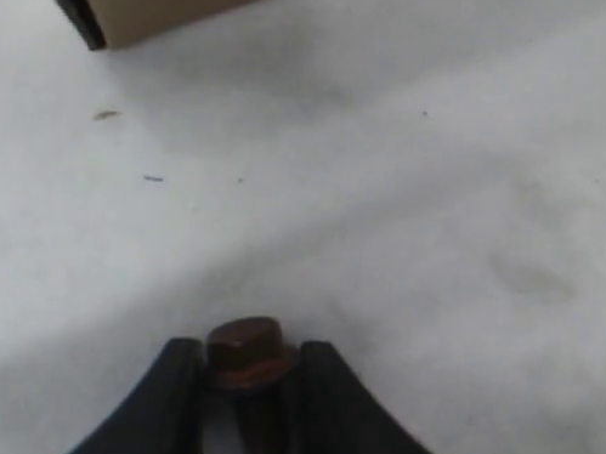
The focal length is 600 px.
### Compute the depth of the cardboard box @ (119, 0) in camera coordinates. A rough figure will do.
It's 10 cm away.

### What's the z-distance of the rust-brown hex-head bolt @ (249, 357) from the camera? A rough figure will do.
Roughly 11 cm.

